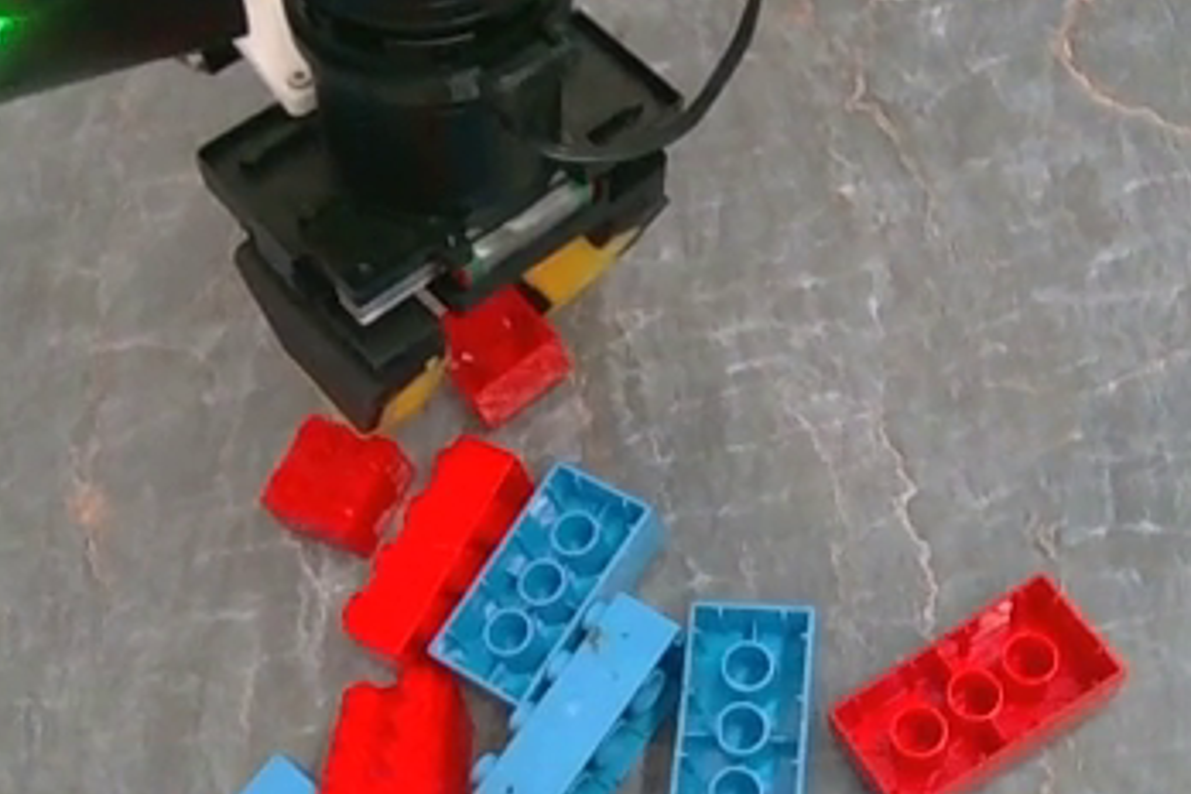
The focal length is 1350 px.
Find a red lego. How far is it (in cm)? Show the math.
Pixel: (1007, 682)
Endpoints: (862, 774), (1090, 628)
Span in the image = sqrt((1090 - 862)^2 + (774 - 628)^2) = 271 px
True span ≈ 6.5 cm
Depth = focal length * true span / span in the image = 1350 * 6.5 / 271 = 32.4 cm
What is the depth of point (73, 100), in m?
0.515
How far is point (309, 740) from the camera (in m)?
0.376
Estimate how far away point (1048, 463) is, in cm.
36.4
